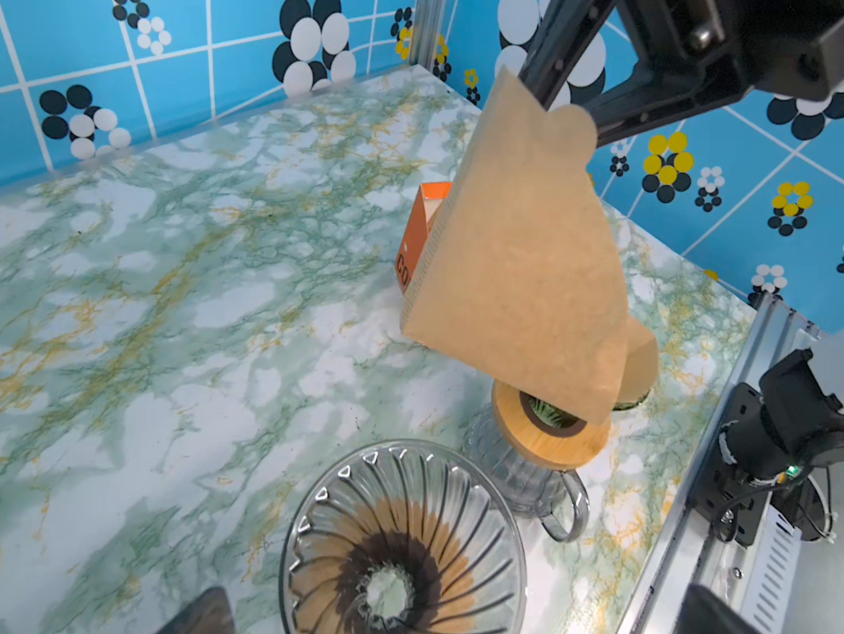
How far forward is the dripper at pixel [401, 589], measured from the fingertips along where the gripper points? 11.4 cm or so.
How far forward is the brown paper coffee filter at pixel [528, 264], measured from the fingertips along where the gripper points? 10.3 cm or so.
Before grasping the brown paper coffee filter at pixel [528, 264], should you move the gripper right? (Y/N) Y
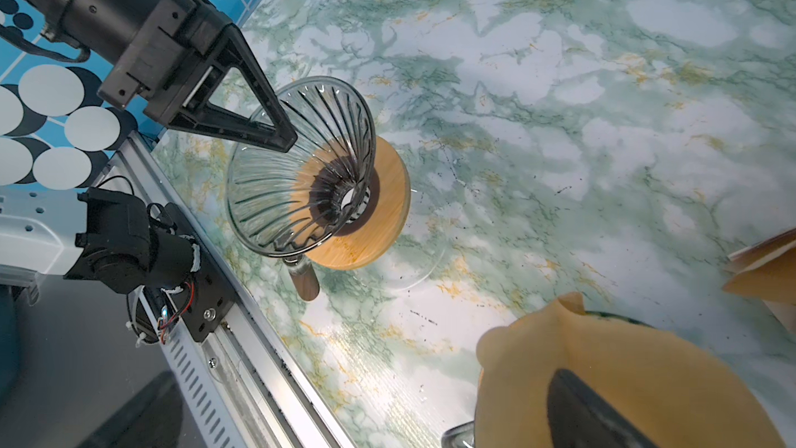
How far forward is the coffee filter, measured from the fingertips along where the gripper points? 4.0 cm or so.
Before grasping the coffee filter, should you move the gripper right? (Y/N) Y
